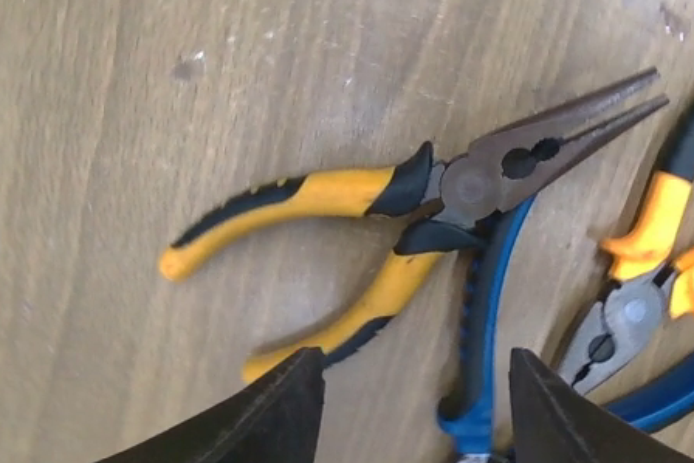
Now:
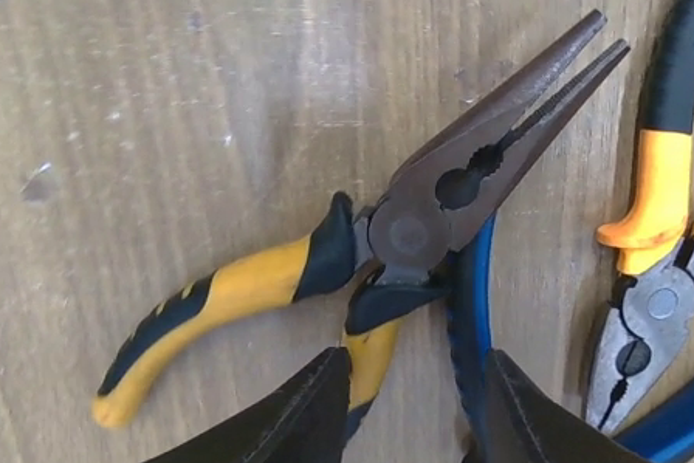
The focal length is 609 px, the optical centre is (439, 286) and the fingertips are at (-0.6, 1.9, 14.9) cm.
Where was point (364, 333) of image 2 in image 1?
[410, 255]
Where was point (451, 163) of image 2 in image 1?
[521, 142]
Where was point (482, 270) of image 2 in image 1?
[512, 236]
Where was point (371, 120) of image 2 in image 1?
[460, 102]
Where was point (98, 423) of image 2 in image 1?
[157, 273]
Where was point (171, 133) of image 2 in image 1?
[307, 62]
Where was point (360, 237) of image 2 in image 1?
[433, 179]
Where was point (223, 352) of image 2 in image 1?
[279, 248]
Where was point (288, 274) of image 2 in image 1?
[370, 190]
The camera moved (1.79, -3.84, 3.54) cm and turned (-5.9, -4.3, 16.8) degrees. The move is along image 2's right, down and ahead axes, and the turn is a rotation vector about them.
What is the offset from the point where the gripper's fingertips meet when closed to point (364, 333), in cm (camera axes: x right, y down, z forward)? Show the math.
Match in image 1: (410, 255)
Lens distortion: small
Corrected for the turn = (410, 255) rotated by (5.9, 4.3, -16.8) degrees = (438, 196)
Shift in y = 196 - 333 = -137 px
Pixels from centre = 196 - 286 = -90 px
Depth = (focal length * move down - pixels from centre * move ahead) / shift = (609 * (-3.84) - (-90) * 3.54) / (-137) = (-2338.56 - (-318.6)) / (-137) = -2019.96 / (-137) = 14.7 cm
Right of the camera = (x - centre x) * depth / focal length = (364 - 439) * 14.7 / 609 = -1.8 cm
Down from the camera = (y - centre y) * depth / focal length = (333 - 286) * 14.7 / 609 = 1.1 cm
Offset = (right, down, depth) - fingertips = (-1.8, 1.1, 14.7) - (-0.6, 1.9, 14.9) = (-1.2, -0.8, -0.2) cm
If I closed now, would that point be between the fingertips? yes
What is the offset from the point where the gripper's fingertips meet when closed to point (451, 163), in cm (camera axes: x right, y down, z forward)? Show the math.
Match in image 1: (521, 142)
Lens distortion: small
Corrected for the turn = (521, 142) rotated by (5.9, 4.3, -16.8) degrees = (514, 47)
Shift in y = 47 - 163 = -116 px
Pixels from centre = 47 - 286 = -239 px
Depth = (focal length * move down - pixels from centre * move ahead) / shift = (609 * (-3.84) - (-239) * 3.54) / (-116) = (-2338.56 - (-846.06)) / (-116) = -1492.5 / (-116) = 12.9 cm
Right of the camera = (x - centre x) * depth / focal length = (451 - 439) * 12.9 / 609 = 0.3 cm
Down from the camera = (y - centre y) * depth / focal length = (163 - 286) * 12.9 / 609 = -2.6 cm
Offset = (right, down, depth) - fingertips = (0.3, -2.6, 12.9) - (-0.6, 1.9, 14.9) = (0.9, -4.5, -2.0) cm
If I closed now, would that point be between the fingertips? no
